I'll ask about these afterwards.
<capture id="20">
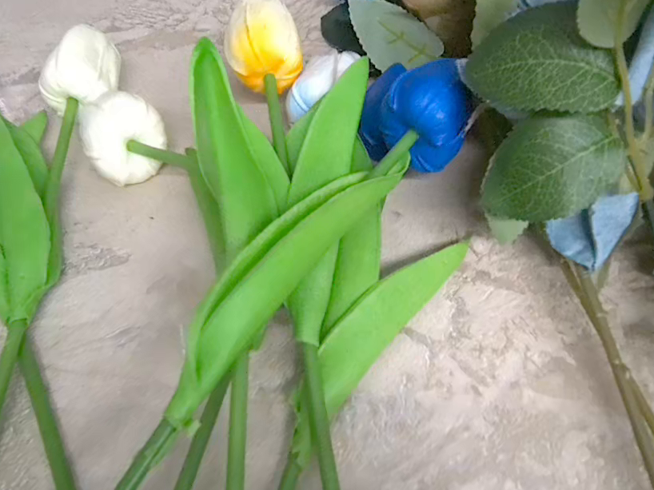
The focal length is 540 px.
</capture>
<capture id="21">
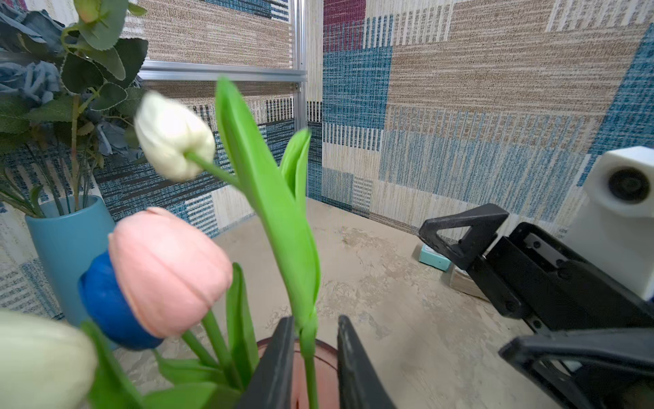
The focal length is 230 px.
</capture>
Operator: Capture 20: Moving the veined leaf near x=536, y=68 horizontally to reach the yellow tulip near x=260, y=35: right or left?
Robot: left
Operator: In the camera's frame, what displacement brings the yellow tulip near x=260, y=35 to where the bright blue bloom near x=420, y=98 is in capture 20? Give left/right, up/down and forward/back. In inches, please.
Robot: right 2.6 / down 1.4 / back 1.5
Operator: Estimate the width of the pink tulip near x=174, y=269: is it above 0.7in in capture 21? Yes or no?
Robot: yes
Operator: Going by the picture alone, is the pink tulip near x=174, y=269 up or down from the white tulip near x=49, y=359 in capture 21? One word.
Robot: up
